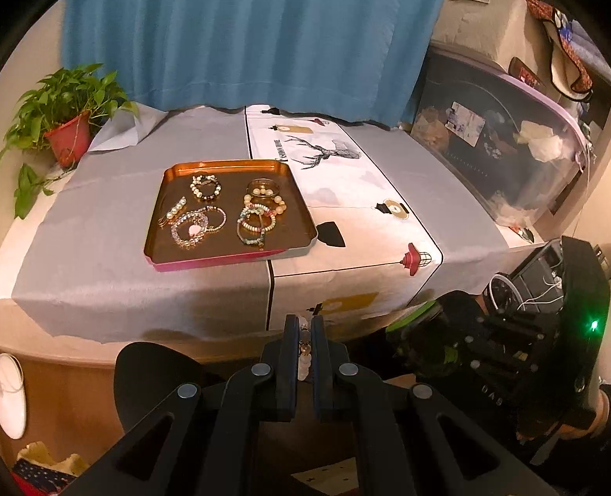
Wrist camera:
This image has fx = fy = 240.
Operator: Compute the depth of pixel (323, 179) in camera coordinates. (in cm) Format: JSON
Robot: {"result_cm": 49.4}
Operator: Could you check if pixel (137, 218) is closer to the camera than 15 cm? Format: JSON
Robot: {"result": false}
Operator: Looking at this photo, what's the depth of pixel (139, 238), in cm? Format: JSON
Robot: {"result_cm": 31.0}
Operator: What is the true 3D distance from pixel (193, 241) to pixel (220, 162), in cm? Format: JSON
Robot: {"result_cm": 21.1}
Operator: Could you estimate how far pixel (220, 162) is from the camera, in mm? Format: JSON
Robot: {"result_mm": 452}
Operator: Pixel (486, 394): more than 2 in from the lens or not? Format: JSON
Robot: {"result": true}
